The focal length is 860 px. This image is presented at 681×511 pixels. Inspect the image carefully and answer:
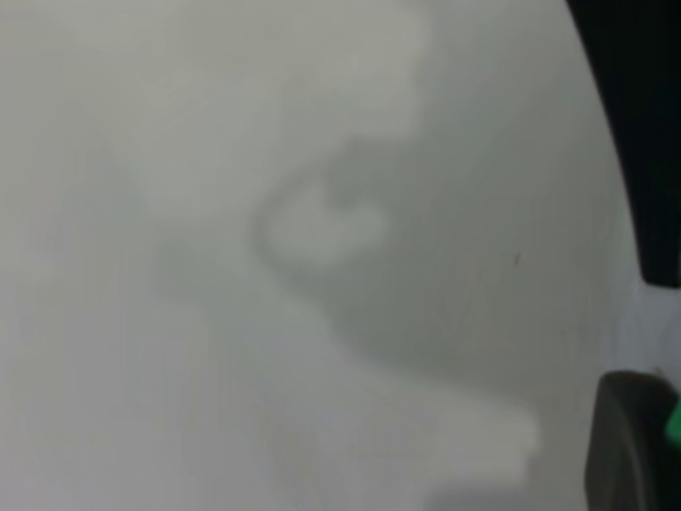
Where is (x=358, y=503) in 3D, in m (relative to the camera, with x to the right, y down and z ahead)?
(0.006, 0.084, 0.294)

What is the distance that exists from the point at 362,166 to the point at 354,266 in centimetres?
4.1

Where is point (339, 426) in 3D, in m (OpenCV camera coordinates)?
(0.000, 0.060, 0.304)

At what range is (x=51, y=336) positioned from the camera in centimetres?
34.3

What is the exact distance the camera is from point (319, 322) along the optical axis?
0.318 meters

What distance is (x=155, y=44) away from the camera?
37.6 cm

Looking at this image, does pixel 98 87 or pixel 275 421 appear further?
pixel 98 87

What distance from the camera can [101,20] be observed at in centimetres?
38.6

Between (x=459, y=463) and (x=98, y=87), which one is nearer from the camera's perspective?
(x=459, y=463)

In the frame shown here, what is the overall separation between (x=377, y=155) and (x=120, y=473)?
15.3cm

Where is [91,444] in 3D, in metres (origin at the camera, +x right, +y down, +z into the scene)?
(-0.093, 0.070, 0.324)

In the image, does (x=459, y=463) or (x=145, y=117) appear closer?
(x=459, y=463)

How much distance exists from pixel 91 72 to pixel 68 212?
6.6cm

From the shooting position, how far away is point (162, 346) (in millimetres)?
330

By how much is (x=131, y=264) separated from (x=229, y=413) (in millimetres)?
75

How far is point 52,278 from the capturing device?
350 millimetres

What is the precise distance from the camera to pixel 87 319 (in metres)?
0.341

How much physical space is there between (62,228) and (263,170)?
0.289 feet

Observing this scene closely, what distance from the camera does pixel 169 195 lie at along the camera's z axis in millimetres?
350

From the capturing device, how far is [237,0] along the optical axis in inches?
14.67
